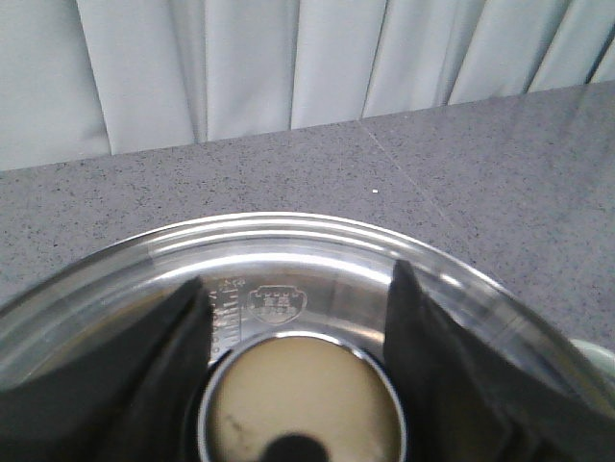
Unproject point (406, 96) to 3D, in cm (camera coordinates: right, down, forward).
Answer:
(12.0, -13.8, 57.7)

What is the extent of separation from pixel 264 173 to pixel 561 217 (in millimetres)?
291

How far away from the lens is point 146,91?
0.430m

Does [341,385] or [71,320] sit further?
[71,320]

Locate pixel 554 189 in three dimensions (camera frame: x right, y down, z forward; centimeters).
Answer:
(25.5, -2.1, 49.2)

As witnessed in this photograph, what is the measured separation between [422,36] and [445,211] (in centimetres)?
20.8

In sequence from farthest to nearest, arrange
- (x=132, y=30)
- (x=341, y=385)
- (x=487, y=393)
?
(x=132, y=30)
(x=341, y=385)
(x=487, y=393)

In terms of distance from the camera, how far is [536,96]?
2.141ft

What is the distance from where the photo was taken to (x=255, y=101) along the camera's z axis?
496 millimetres

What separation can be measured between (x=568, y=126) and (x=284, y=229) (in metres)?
0.531

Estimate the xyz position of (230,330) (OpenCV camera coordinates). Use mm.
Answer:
(-33, 50, 197)

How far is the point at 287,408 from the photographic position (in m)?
0.093

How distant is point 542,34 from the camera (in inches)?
23.65

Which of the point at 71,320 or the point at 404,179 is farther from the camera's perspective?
the point at 404,179

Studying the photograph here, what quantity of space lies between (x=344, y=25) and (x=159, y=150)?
0.732 ft

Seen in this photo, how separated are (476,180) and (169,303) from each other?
0.444m

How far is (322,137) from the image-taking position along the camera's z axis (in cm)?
52.4

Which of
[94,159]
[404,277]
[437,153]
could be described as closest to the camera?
[404,277]

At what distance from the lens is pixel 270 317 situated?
204mm

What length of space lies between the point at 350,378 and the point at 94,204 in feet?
1.200

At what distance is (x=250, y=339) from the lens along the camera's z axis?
0.347 ft

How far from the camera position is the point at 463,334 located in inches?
3.67

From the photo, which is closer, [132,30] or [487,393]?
[487,393]
